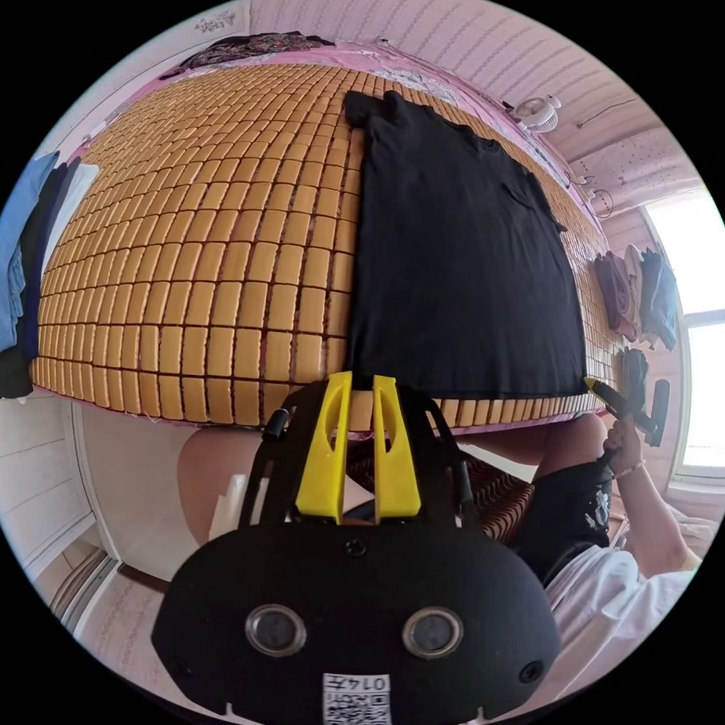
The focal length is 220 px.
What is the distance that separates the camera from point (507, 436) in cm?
53.5

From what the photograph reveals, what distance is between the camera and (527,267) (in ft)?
0.864

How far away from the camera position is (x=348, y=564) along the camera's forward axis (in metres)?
0.039

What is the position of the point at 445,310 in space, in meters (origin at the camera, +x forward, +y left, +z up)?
(0.208, -0.082, 0.052)

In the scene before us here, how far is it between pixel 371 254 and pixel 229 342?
14.2 cm

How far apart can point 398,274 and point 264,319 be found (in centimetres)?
12.4

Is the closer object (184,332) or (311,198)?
(184,332)

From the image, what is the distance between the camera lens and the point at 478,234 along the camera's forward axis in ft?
0.774

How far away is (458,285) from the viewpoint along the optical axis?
0.708 ft

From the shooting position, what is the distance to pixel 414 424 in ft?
0.289

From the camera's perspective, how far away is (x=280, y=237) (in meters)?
0.172

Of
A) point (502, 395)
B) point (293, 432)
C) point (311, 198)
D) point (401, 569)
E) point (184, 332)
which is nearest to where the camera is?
point (401, 569)

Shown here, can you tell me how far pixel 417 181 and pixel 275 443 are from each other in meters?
0.305

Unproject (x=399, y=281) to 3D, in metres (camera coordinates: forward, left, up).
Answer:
(0.195, -0.034, 0.075)

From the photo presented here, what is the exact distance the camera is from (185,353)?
0.472ft

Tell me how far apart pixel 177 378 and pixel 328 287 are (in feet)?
0.482

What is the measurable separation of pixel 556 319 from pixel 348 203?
35.2 cm

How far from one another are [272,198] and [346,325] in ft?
0.492

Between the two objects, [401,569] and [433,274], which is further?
[433,274]

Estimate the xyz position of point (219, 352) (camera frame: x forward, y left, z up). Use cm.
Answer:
(15.2, 11.2, 0.9)

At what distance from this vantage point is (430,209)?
8.49 inches

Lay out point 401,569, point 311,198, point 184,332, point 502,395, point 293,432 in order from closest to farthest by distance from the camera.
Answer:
1. point 401,569
2. point 293,432
3. point 184,332
4. point 311,198
5. point 502,395

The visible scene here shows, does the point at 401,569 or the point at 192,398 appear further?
the point at 192,398
